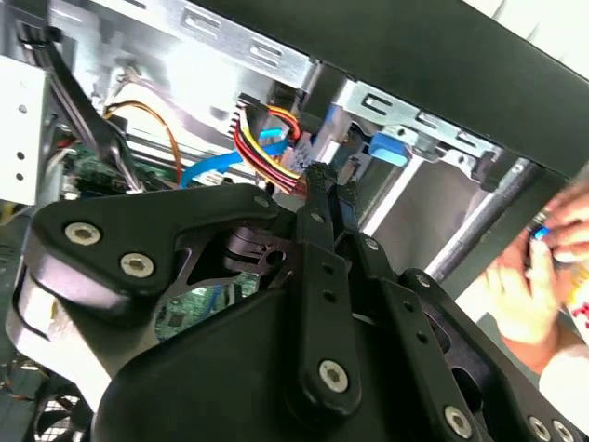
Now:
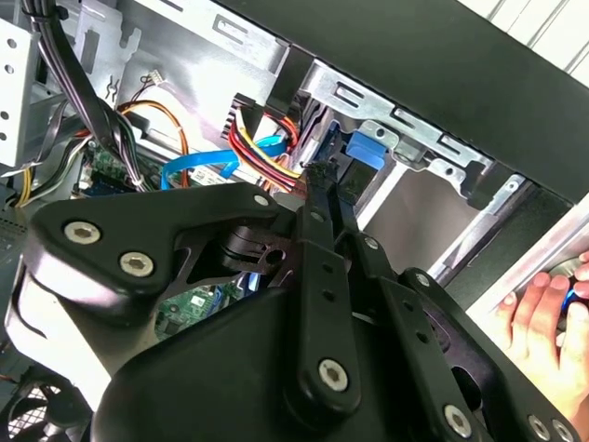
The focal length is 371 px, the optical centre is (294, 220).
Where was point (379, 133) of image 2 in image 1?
[399, 133]
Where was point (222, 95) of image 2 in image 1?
[205, 86]
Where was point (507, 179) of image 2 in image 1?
[514, 162]
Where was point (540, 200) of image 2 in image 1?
[543, 180]
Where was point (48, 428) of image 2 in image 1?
[75, 436]
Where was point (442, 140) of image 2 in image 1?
[460, 135]
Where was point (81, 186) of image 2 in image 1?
[67, 197]
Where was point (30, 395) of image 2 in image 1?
[46, 408]
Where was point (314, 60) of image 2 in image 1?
[345, 76]
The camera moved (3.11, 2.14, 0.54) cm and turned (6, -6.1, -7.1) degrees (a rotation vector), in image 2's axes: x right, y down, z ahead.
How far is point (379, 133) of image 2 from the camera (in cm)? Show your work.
Match in image 1: (399, 133)
Lens distortion: small
With the camera's turn undone = (399, 133) rotated by (-6, 6.1, 7.1) degrees = (449, 187)
Shift in x = 449 - 379 = 70 px
Pixels from centre = 449 - 294 = 155 px
Depth = (focal length * move right - pixels from centre * move ahead) / shift = (371 * 3.11 - 155 * 0.54) / 70 = (1153.81 - 83.7) / 70 = 1070.11 / 70 = 15.3 cm
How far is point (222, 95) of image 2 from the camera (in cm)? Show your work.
Match in image 1: (205, 86)
Lens distortion: small
With the camera's turn undone = (205, 86) rotated by (-6, 6.1, 7.1) degrees = (262, 123)
Shift in x = 262 - 222 = 40 px
Pixels from centre = 262 - 294 = -32 px
Depth = (focal length * move right - pixels from centre * move ahead) / shift = (371 * 3.11 - (-32) * 0.54) / 40 = (1153.81 - (-17.28)) / 40 = 1171.09 / 40 = 29.3 cm
